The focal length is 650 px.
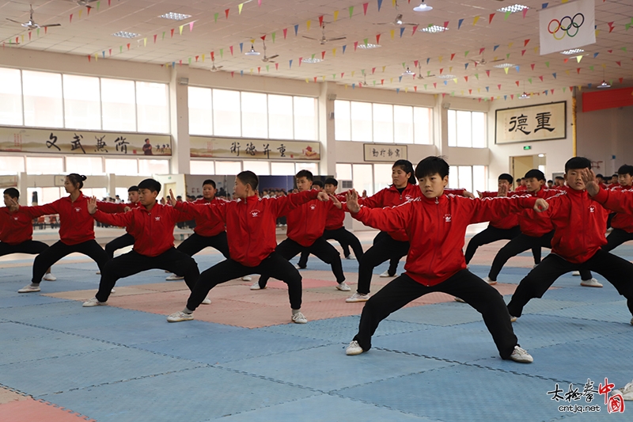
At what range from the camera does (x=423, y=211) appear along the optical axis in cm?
474

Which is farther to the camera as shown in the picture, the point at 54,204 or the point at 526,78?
the point at 526,78

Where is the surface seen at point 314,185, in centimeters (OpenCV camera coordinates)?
(-3, -42, 1094)

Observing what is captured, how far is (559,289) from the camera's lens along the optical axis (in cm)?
821

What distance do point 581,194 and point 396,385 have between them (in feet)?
8.94

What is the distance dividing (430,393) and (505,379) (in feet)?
1.79

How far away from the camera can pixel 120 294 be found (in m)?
8.66

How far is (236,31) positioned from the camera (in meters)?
16.8

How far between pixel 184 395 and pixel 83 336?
2.22m

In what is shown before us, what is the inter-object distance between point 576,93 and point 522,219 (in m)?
20.9

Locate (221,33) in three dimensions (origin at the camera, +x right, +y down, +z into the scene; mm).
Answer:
(-2474, -4599, 16969)

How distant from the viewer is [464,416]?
11.4ft

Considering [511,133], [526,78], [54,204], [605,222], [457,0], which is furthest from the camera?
[511,133]

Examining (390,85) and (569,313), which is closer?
(569,313)

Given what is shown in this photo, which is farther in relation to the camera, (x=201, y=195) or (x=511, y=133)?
(x=511, y=133)

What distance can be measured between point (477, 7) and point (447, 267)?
12.1 metres

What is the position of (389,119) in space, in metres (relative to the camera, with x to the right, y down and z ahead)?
(3.07, -3.82, 27.42)

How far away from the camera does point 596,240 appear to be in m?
5.58

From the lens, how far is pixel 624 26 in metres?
17.1

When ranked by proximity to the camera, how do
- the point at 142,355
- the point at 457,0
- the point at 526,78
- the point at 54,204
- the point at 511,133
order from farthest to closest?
the point at 511,133 > the point at 526,78 > the point at 457,0 > the point at 54,204 > the point at 142,355

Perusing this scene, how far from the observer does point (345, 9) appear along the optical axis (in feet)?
49.5

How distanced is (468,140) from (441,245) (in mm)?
26747

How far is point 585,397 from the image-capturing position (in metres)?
3.65
